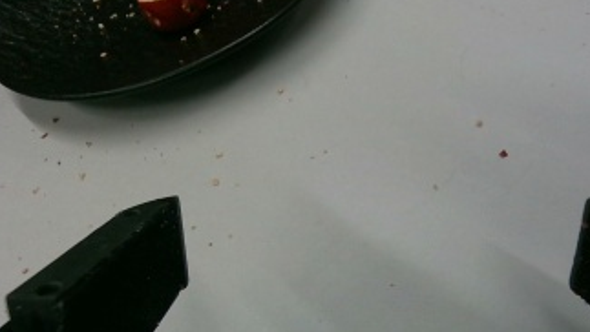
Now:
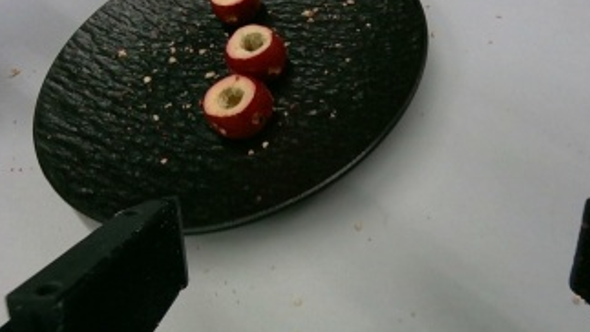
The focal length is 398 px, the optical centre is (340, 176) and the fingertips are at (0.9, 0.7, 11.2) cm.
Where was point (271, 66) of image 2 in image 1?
out of view
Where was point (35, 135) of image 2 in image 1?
out of view
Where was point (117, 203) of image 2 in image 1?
[54, 83]
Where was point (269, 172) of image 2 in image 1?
[198, 50]
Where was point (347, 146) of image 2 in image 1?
[267, 16]
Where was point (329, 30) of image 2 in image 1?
out of view
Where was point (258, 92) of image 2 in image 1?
out of view
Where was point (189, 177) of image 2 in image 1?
[122, 63]
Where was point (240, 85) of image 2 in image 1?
out of view
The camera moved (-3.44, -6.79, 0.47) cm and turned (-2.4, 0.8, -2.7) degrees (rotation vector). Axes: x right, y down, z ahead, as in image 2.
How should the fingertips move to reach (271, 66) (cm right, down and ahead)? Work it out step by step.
Same point in image 1: out of view, so can't triangulate
Estimated depth: about 19.9 cm
Right of the camera = (x - centre x) * depth / focal length = (271 - 340) * 19.9 / 398 = -3.4 cm
Down from the camera = (y - centre y) * depth / focal length = (66 - 176) * 19.9 / 398 = -5.5 cm
From the fingertips = (right, down, depth) - fingertips = (-3.4, -5.5, 19.9) - (0.9, 0.7, 11.2) = (-4.3, -6.2, 8.7) cm
Is that point where the fingertips would close? no
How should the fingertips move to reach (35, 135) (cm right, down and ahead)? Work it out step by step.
Same point in image 1: out of view, so can't triangulate
Estimated depth: about 19.7 cm
Right of the camera: about -15.3 cm
Down from the camera: about -2.0 cm
From the fingertips = (right, down, depth) - fingertips = (-15.3, -2.0, 19.7) - (0.9, 0.7, 11.2) = (-16.2, -2.7, 8.5) cm
Is that point where the fingertips would close? no
